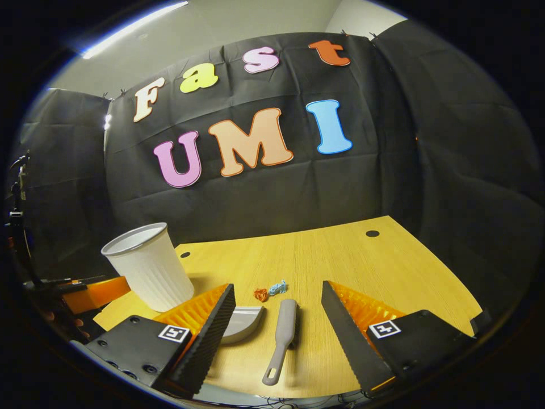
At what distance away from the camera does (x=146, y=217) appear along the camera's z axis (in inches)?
33.57

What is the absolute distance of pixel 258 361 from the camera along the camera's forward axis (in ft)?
0.627

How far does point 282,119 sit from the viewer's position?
2.289 ft

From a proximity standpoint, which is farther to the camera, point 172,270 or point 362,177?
point 362,177

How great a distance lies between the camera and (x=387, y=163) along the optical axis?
0.698m

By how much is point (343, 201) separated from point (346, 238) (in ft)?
0.825

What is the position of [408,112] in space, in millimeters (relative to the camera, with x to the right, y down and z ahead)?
(646, -525, 617)

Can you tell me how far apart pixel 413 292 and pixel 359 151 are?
0.638 meters

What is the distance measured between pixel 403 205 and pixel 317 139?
0.537 meters

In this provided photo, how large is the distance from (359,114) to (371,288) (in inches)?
29.13

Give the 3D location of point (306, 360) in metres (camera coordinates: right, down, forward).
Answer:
(0.052, 0.261, 0.180)

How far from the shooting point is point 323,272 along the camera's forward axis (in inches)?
16.30

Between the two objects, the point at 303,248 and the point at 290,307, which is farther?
the point at 303,248

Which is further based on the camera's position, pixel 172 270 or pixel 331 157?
pixel 331 157

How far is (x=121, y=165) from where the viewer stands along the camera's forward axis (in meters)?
0.779

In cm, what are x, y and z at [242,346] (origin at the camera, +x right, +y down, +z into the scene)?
(-5.2, 27.7, 23.2)

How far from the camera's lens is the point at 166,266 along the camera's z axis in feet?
1.085

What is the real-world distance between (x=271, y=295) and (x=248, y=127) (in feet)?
2.275

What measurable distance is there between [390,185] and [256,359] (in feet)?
2.810

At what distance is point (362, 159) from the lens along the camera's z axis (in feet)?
2.315

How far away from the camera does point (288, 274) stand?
1.447 ft

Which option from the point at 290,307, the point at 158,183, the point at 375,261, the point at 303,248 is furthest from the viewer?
the point at 158,183

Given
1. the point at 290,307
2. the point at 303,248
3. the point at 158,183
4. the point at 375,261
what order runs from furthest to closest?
the point at 158,183 > the point at 303,248 > the point at 375,261 > the point at 290,307
